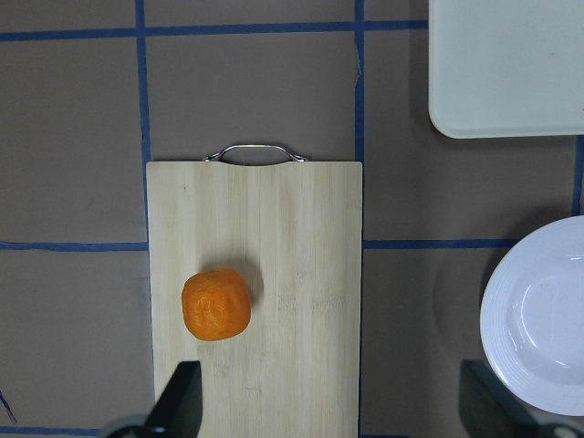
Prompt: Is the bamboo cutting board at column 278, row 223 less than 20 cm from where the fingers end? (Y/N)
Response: N

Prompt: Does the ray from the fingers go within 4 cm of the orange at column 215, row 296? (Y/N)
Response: N

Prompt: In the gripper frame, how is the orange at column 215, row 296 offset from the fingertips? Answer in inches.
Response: It's 3.6 in left, 1.8 in down and 10.1 in forward in the gripper's frame.

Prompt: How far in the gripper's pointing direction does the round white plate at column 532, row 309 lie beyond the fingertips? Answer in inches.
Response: Around 12.1 in forward.

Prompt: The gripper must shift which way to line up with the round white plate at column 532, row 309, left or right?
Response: I'd say right.

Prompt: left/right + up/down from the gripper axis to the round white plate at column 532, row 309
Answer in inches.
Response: Shift 9.9 in right and 3.0 in down.

